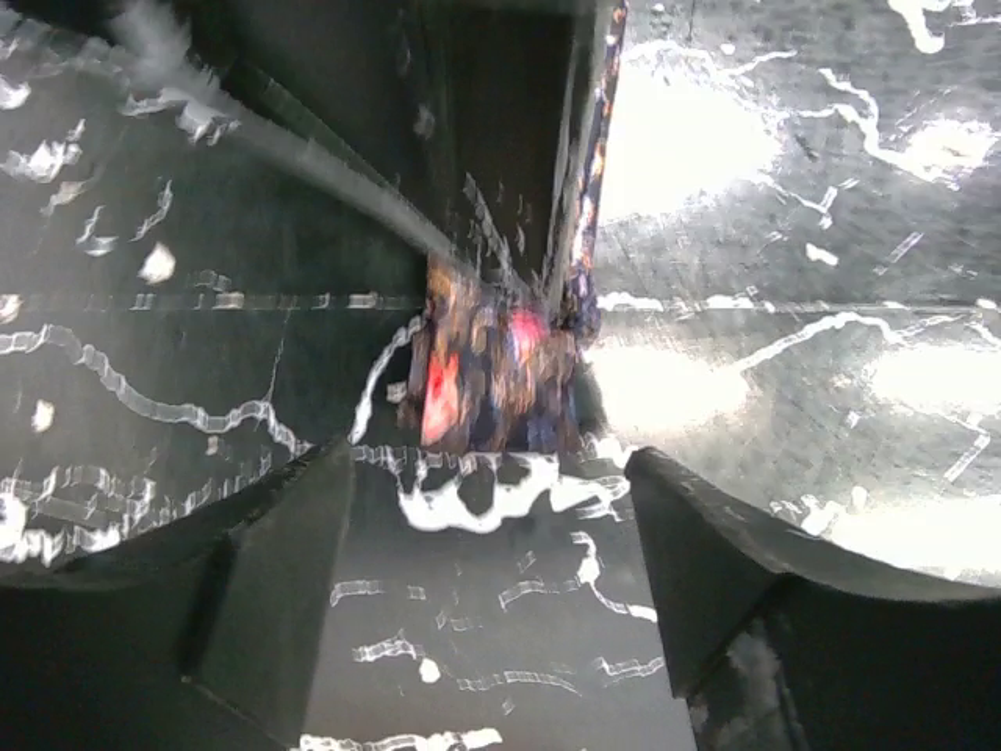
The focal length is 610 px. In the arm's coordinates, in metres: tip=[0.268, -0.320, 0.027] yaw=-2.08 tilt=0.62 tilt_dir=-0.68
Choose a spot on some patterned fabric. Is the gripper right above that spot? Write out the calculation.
Patterned fabric: at (495, 360)
Where the gripper would land: (488, 437)
Offset right in the picture ≈ -0.002 m
Offset up in the picture ≈ 0.028 m
Picture right, in the arm's axes = (cos(yaw), sin(yaw)) = (cos(-2.08), sin(-2.08)) = (-0.487, -0.873)
Picture up, in the arm's axes = (-sin(yaw), cos(yaw)) = (0.873, -0.487)
Move = offset right × picture right + offset up × picture up = -0.002 × (-0.487, -0.873) + 0.028 × (0.873, -0.487) = (0.025, -0.012) m
Goal = tip + move = (0.268, -0.320) + (0.025, -0.012) = (0.293, -0.332) m
Length of the move = √(0.025² + (-0.012)²) = 0.028 m
Lined up (within 0.02 m)? 0.028 ≥ 0.02, so no
